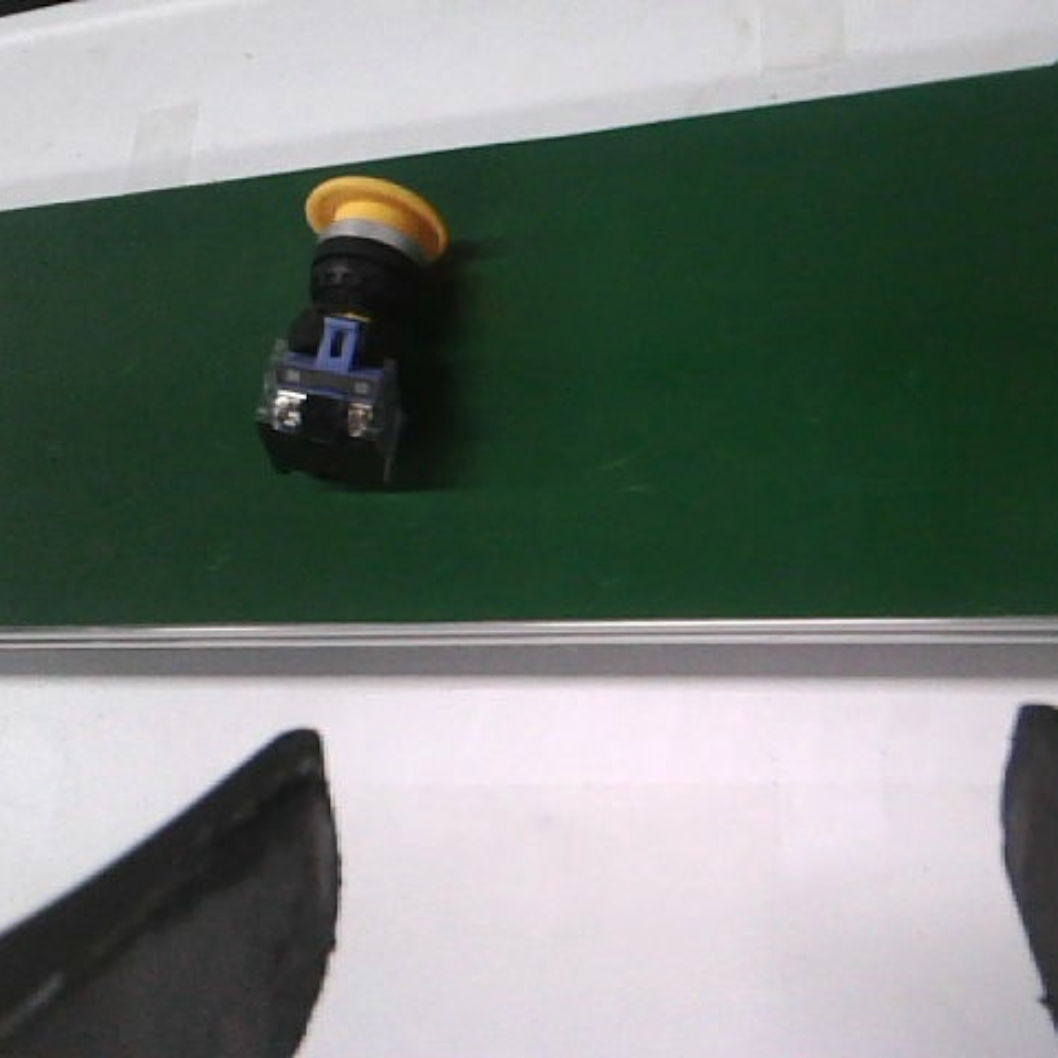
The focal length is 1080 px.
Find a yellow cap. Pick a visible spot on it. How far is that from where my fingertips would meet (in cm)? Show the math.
Where the fingertips would meet: pixel (686, 801), depth ≈ 11.7 cm
Yellow cap: pixel (344, 197), depth ≈ 29.2 cm
Forward = object depth - fingertip depth = 29.2 - 11.7 = 17.5 cm
Right of the fingertips ≈ -8.7 cm
Down from the fingertips ≈ -11.4 cm
Distance = √(forward² + right² + down²) = √(17.5² + (-8.7)² + (-11.4)²) = 22.6 cm
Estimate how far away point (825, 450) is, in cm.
27.1
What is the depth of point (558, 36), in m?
0.432
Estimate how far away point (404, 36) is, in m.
0.455
